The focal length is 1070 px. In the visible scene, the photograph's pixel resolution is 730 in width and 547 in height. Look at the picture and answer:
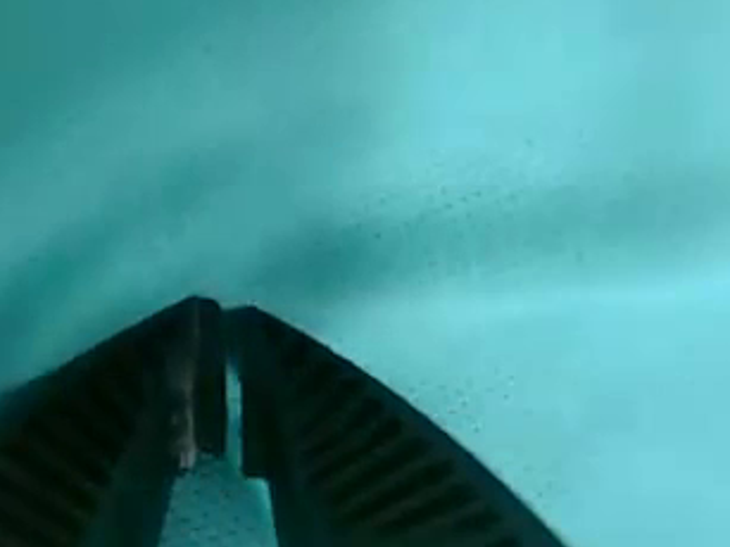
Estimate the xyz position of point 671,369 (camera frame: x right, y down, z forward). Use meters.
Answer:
(0.044, 0.013, 0.159)

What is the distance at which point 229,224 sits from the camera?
14.1cm

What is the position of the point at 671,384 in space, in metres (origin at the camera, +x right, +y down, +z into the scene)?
(0.044, 0.016, 0.160)

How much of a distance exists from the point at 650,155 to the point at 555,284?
2.2cm

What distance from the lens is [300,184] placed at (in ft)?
0.46

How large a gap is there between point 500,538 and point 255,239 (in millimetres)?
59

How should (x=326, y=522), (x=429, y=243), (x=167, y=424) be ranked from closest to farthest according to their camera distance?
(x=326, y=522) → (x=167, y=424) → (x=429, y=243)

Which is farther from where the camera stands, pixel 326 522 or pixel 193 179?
pixel 193 179

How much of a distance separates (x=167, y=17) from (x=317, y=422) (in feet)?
0.18

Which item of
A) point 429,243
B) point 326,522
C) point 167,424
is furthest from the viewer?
point 429,243

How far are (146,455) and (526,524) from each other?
3.9 centimetres

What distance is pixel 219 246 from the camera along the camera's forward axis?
14.2 centimetres

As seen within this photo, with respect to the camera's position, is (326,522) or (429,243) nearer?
(326,522)

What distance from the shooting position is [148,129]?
13.6cm

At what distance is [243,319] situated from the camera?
0.441 ft

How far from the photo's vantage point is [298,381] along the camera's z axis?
120 millimetres

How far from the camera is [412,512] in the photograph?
0.10m

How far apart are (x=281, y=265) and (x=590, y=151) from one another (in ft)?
0.15

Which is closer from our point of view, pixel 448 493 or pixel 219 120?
pixel 448 493

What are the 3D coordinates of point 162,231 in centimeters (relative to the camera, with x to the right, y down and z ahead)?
(-2.7, -0.5, 14.0)

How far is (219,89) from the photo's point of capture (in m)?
0.14

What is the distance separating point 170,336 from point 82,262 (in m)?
0.02

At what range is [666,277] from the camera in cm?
15.5
